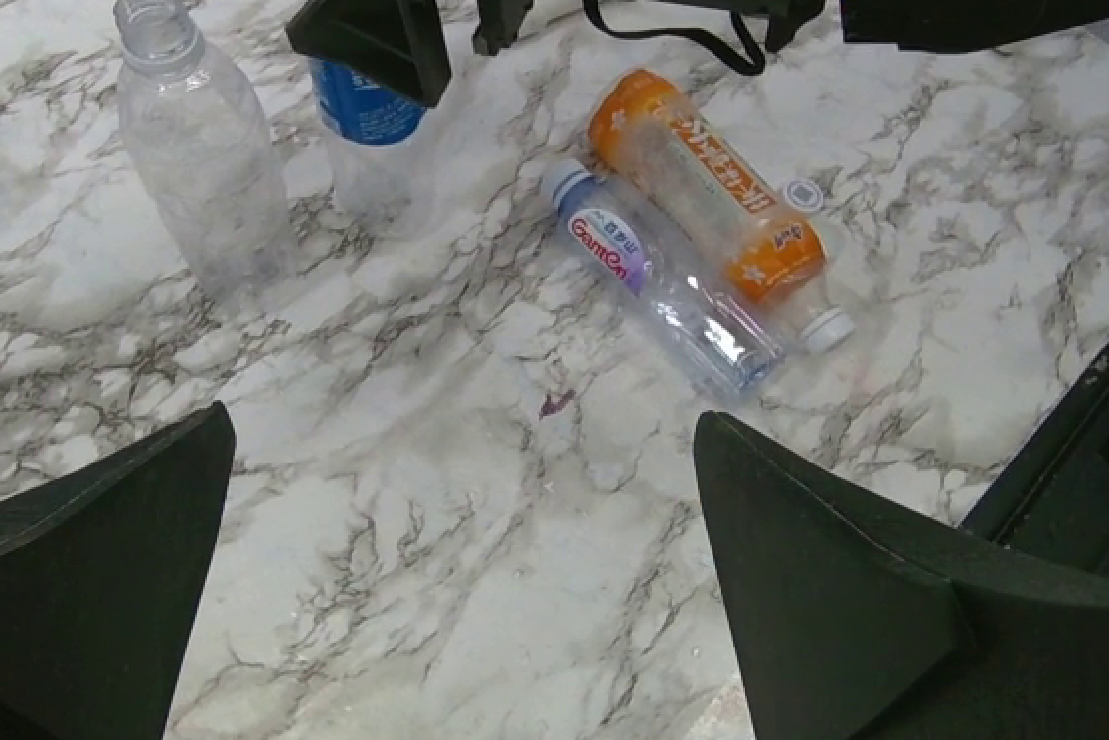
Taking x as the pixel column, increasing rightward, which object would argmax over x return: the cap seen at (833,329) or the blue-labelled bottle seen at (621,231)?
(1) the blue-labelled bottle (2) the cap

(2)

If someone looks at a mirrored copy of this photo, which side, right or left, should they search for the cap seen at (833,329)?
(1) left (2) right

(1)

